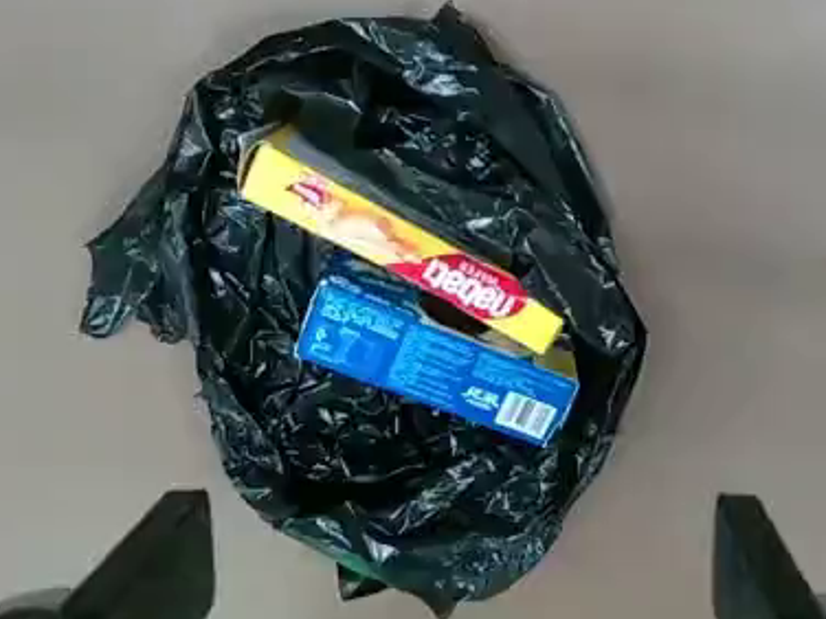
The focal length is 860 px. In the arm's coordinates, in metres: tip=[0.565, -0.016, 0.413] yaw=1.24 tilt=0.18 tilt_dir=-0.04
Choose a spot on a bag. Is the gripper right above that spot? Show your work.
Bag: pixel (433, 505)
Where the gripper would land: (477, 144)
Gap right in the picture ≈ -0.034 m
Gap up in the picture ≈ -0.252 m
Picture right, in the arm's axes = (cos(yaw), sin(yaw)) = (cos(1.24), sin(1.24)) = (0.325, 0.946)
Picture up, in the arm's axes = (-sin(yaw), cos(yaw)) = (-0.946, 0.325)
Move = gap right × picture right + gap up × picture up = -0.034 × (0.325, 0.946) + (-0.252) × (-0.946, 0.325) = (0.227, -0.114) m
New position = tip + move = (0.565, -0.016) + (0.227, -0.114) = (0.792, -0.130) m
Distance to move = √(0.227² + (-0.114)²) = 0.254 m
Lined up (within 0.02 m)? 0.254 ≥ 0.02, so no
